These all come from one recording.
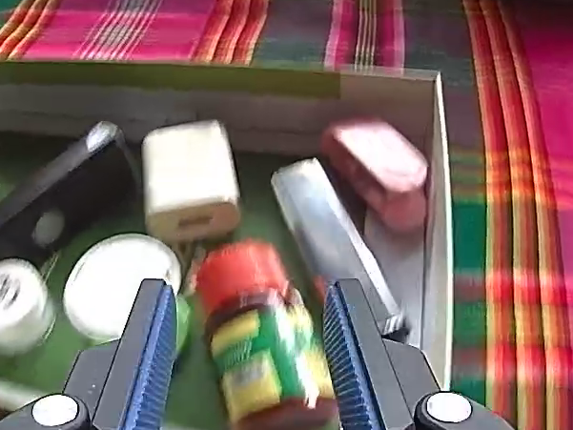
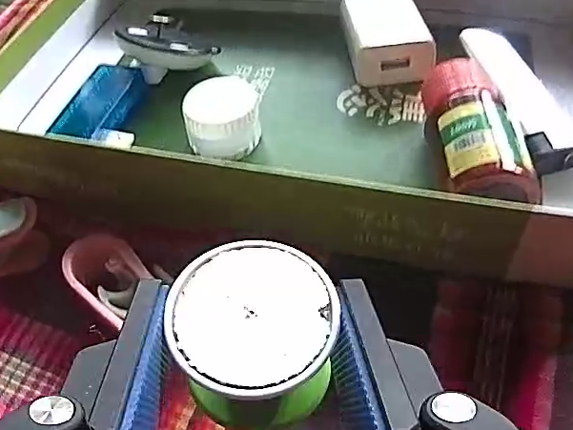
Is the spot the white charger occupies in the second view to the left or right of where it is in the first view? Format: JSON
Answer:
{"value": "right"}
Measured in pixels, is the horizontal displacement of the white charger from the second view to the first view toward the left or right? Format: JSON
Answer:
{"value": "left"}
